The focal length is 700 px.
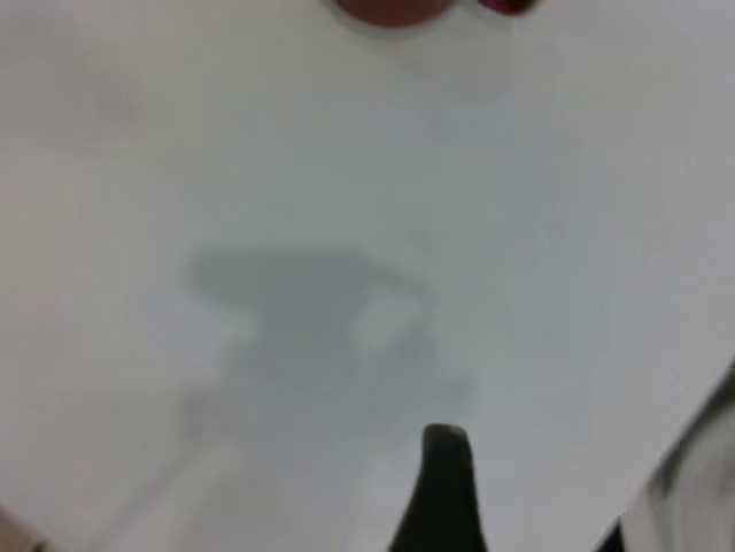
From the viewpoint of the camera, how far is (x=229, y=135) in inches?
14.19

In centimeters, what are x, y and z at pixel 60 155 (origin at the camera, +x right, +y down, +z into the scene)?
(-14.6, -6.1, 34.2)

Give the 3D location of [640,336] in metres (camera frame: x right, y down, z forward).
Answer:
(0.168, 0.033, 0.424)

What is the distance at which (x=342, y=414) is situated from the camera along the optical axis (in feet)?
1.250

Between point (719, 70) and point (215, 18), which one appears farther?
point (719, 70)

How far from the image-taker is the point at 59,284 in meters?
0.344

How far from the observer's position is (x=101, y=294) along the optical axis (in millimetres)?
348

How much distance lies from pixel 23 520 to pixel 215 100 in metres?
0.228

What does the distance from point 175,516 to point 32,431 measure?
0.082 meters

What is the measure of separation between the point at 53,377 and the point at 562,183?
0.293 metres

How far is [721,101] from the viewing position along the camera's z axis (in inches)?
16.98

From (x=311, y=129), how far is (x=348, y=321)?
10.5 centimetres

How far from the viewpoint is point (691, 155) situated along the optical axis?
428mm

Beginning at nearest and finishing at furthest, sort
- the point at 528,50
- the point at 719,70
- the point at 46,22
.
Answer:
the point at 46,22 → the point at 528,50 → the point at 719,70

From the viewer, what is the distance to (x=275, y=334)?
0.370 m

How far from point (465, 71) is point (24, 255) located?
24.9cm

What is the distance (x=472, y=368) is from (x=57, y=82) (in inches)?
10.31

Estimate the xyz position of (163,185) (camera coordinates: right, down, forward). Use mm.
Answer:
(-100, -49, 354)

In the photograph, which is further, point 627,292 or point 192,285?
point 627,292

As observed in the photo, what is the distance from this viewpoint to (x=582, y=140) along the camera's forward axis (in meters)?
0.409

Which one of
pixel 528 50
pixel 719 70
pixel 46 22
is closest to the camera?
pixel 46 22

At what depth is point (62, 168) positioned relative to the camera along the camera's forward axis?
342mm
